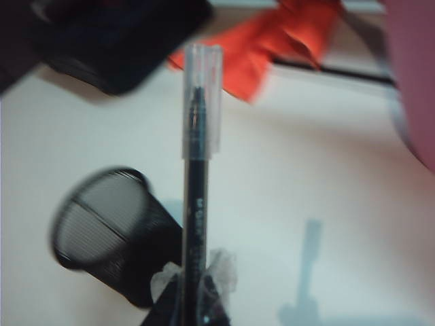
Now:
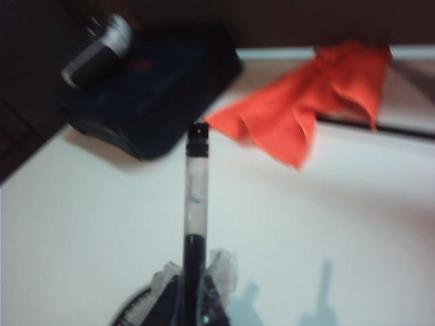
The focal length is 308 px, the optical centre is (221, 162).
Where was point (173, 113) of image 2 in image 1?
[142, 51]
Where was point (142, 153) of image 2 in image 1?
[111, 87]
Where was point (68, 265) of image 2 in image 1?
[41, 183]
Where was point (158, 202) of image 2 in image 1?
[125, 131]
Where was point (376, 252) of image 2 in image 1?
[297, 165]
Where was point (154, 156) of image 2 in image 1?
[122, 91]
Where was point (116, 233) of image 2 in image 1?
[85, 157]
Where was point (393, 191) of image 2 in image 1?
[320, 119]
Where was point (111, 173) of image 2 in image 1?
[82, 107]
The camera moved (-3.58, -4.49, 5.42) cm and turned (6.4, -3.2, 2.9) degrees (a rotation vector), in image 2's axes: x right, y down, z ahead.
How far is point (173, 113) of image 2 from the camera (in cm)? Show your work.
Same point in image 1: (142, 51)
Lens distortion: small
Without the rotation = (142, 51) rotated by (-6.4, 3.2, -2.9) degrees = (158, 93)
Disparity in y = 93 - 113 = -20 px
Pixels from centre = 93 - 162 = -69 px
Depth = (focal length · move down - pixels from centre · move ahead) / disparity = (308 · (-4.49) - (-69) · 5.42) / (-20) = (-1382.92 - (-373.98)) / (-20) = -1008.94 / (-20) = 50.4 cm
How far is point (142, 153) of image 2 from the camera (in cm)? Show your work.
Same point in image 1: (111, 87)
Lens distortion: small
Without the rotation = (111, 87) rotated by (-6.4, 3.2, -2.9) degrees = (129, 129)
Disparity in y = 129 - 153 = -24 px
Pixels from centre = 129 - 162 = -33 px
Depth = (focal length · move down - pixels from centre · move ahead) / disparity = (308 · (-4.49) - (-33) · 5.42) / (-24) = (-1382.92 - (-178.86)) / (-24) = -1204.06 / (-24) = 50.2 cm
